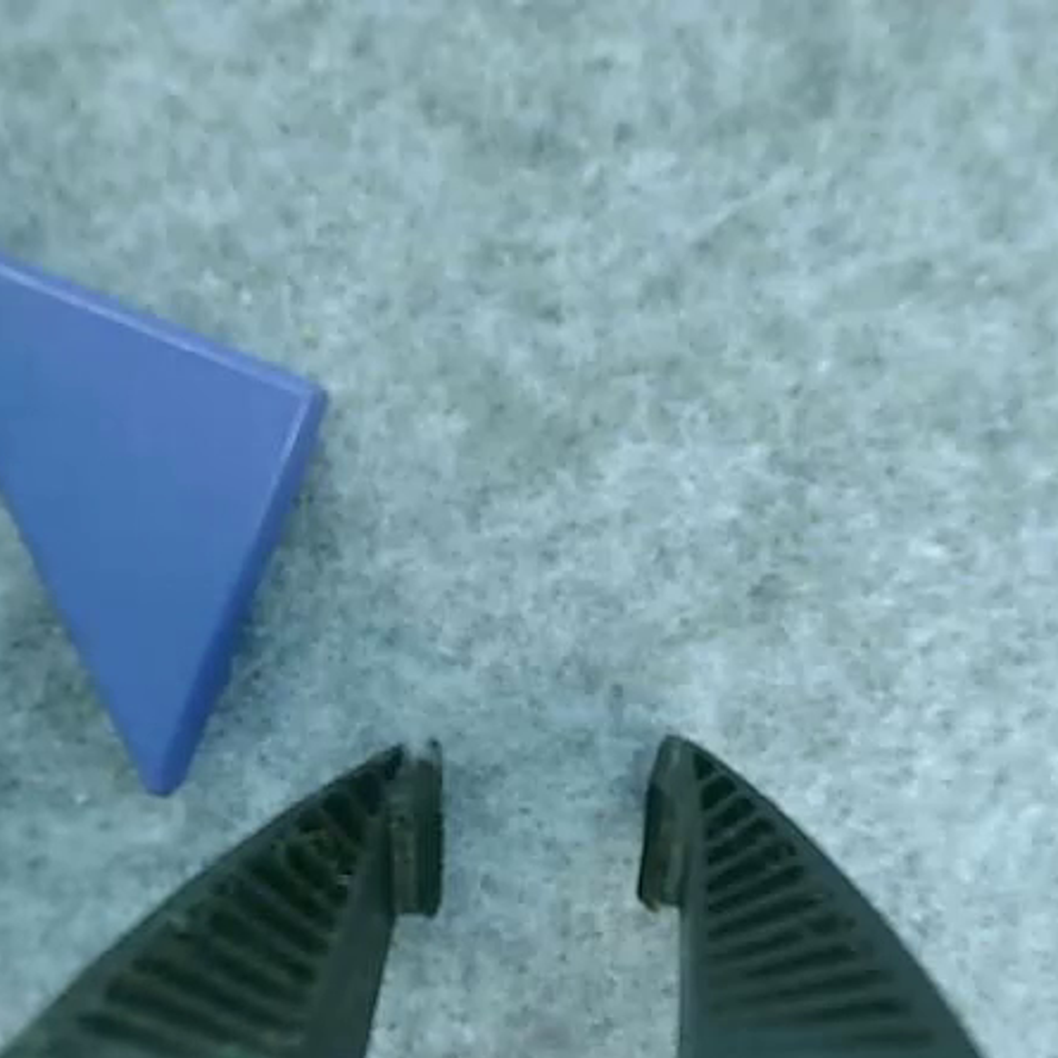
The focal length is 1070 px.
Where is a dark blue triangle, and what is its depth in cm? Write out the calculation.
Pixel: (143, 445)
Edge pixels: (9, 511), (289, 374)
Size in the image = √((289 - 9)² + (511 - 374)²) = 312 px
Real size ≈ 3.1 cm
Distance = focal length × real size / size in the image = 1070 × 3.1 / 312 = 10.6 cm
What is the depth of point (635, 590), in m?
0.118
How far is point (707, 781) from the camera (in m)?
0.108
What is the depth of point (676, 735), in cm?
11.9
